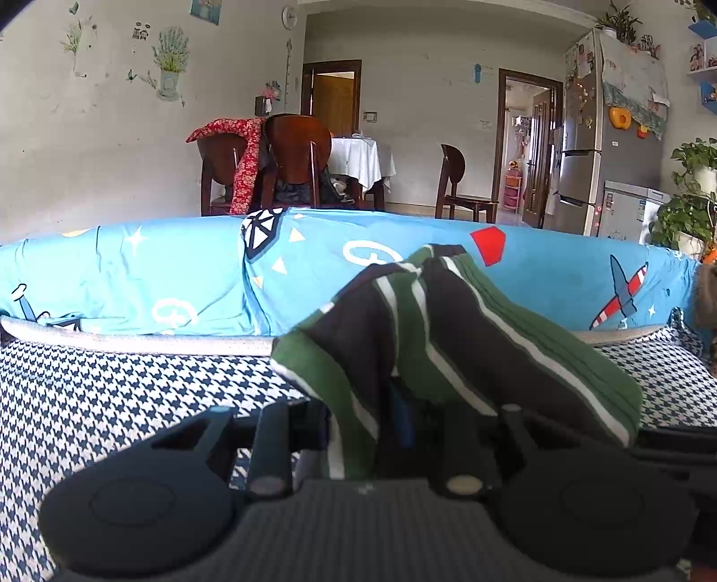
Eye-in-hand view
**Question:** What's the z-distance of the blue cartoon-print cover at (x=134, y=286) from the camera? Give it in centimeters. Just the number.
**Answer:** 42.3

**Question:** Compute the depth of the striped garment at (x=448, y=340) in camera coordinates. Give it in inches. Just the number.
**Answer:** 6.9

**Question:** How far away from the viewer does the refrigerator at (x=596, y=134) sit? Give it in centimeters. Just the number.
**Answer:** 151.4

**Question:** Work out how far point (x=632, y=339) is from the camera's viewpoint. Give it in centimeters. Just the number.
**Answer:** 49.6

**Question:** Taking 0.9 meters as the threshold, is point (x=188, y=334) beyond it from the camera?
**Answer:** No.

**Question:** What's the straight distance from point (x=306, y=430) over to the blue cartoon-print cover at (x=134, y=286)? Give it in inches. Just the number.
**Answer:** 18.8

